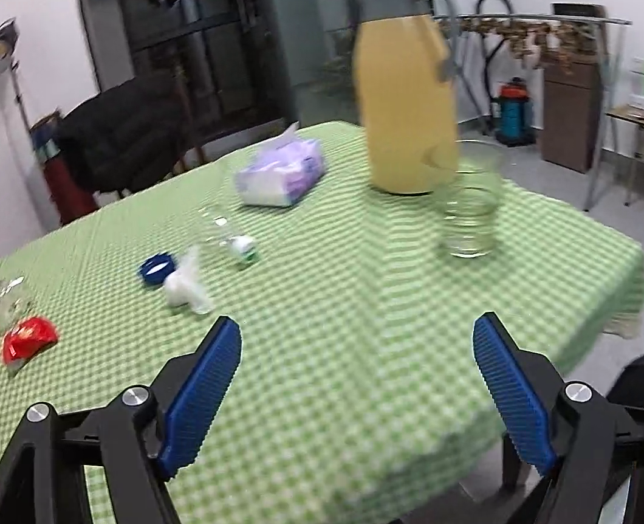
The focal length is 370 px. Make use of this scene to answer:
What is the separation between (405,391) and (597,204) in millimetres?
1887

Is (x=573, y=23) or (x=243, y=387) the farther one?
(x=573, y=23)

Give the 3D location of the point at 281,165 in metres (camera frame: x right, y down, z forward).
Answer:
(-0.061, -0.141, 0.536)

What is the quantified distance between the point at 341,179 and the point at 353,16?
2041 millimetres

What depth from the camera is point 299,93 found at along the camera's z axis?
2.190m

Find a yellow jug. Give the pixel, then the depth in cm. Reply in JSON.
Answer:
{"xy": [407, 91], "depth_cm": 42.8}

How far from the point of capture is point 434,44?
39.9 centimetres

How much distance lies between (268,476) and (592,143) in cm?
232.7

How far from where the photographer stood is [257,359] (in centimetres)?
32.4

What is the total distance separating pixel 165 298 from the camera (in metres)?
0.425

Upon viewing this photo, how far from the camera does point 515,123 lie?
2.233m

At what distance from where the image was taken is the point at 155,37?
2867 millimetres

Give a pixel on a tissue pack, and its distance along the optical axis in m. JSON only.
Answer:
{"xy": [280, 174], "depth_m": 0.530}

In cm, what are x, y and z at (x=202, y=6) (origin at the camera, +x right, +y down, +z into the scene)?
(-122.1, -238.0, 285.8)

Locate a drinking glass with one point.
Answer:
(471,206)

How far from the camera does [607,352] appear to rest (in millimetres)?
929

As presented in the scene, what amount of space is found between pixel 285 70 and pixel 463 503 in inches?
89.73

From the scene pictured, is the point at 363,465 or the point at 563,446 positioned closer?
the point at 563,446

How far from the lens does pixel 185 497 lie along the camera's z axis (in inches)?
8.70

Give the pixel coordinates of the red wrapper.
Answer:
(28,338)

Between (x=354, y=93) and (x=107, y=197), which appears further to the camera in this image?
(x=354, y=93)
